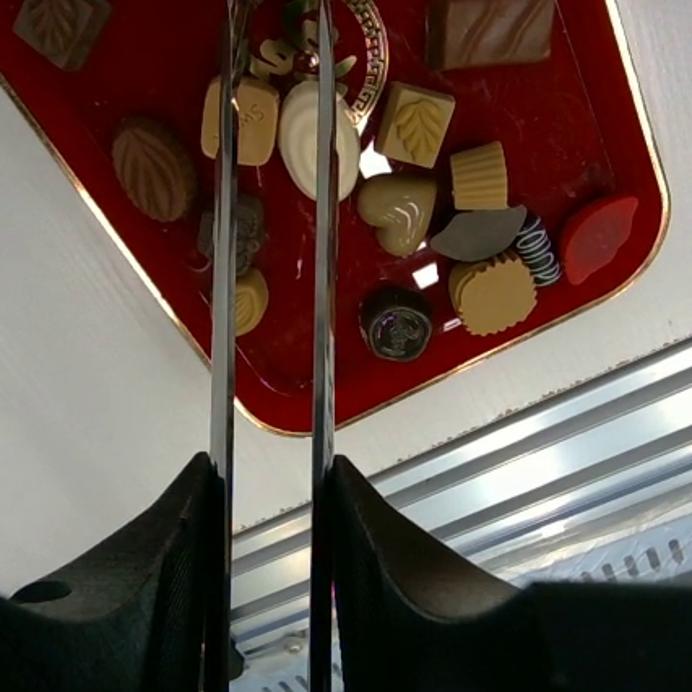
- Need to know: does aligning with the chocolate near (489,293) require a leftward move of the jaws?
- No
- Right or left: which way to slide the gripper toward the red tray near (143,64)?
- Left
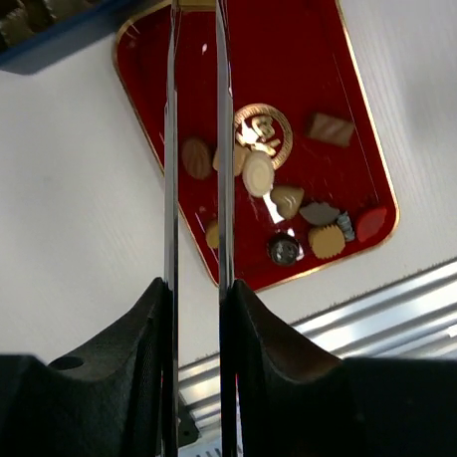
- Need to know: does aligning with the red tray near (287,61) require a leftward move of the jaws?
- No
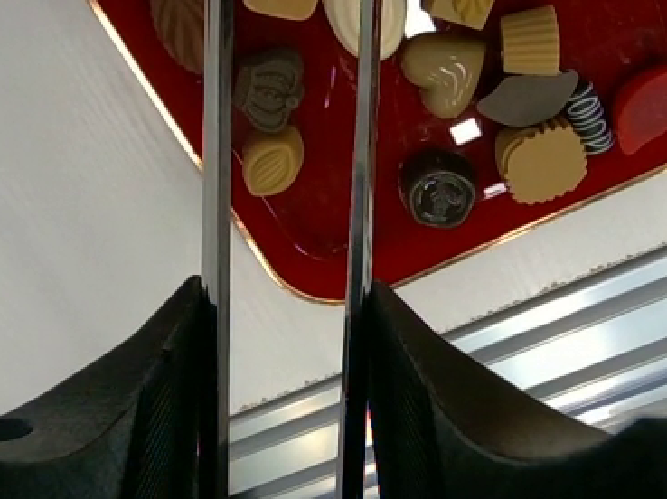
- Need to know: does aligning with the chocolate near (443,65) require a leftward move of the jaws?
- No
